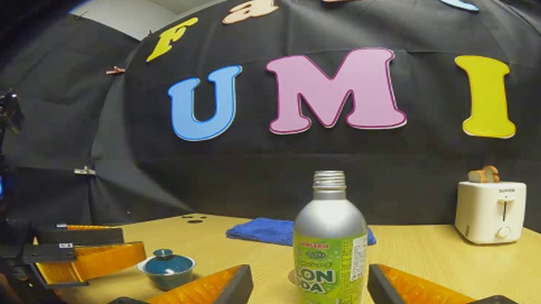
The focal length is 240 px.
sensor-to-white toaster seen at (492, 211) distance: 294 millimetres
camera range to the point at (373, 107): 539 millimetres
greater camera distance (the point at (503, 254), the point at (458, 153)): the point at (458, 153)
the point at (481, 273) compared to the point at (372, 222), nearer: the point at (481, 273)
the point at (465, 42) depth estimate: 413 millimetres
the point at (351, 134) camera distance: 570 millimetres
straight-line distance the white toaster seen at (492, 211) to the point at (481, 273): 176 millimetres
